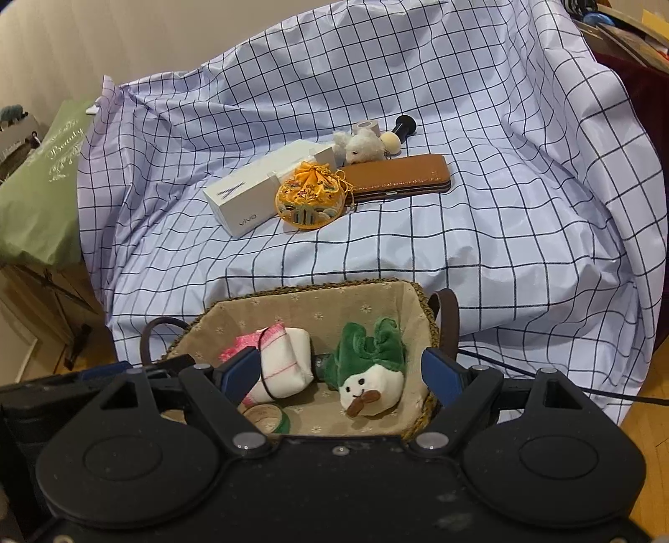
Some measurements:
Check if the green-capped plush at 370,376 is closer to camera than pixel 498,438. no
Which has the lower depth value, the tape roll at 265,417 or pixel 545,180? the tape roll at 265,417
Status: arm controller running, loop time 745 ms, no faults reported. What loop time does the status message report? 745 ms
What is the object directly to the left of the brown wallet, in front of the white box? An orange pouch tied at the top
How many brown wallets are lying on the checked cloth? One brown wallet
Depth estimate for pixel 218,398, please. around 0.071 m
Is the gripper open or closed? The gripper is open.
